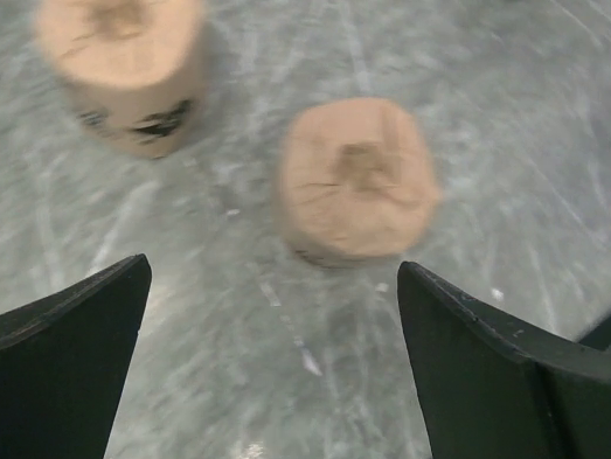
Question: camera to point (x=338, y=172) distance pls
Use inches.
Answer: 11.2

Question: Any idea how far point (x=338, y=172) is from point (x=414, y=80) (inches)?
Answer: 8.3

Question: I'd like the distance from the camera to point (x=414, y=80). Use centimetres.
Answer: 44.4

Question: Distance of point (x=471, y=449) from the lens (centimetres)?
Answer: 9.2

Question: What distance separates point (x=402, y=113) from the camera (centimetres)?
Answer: 30.0

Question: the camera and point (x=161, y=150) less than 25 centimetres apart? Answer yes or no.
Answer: No.

